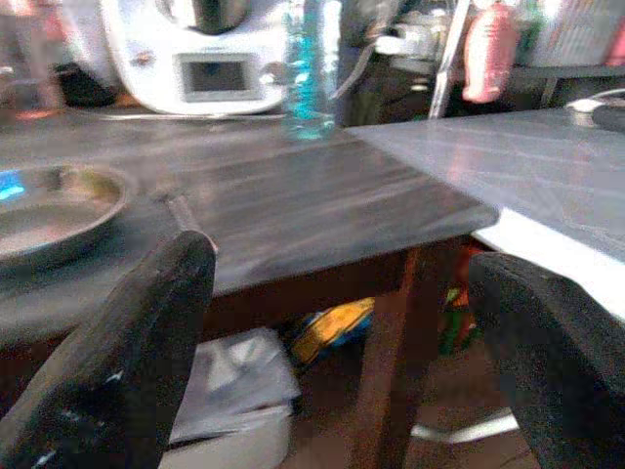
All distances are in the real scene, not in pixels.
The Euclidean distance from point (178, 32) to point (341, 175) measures 15 inches.
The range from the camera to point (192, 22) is 24 inches.
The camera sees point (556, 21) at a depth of 28 inches.
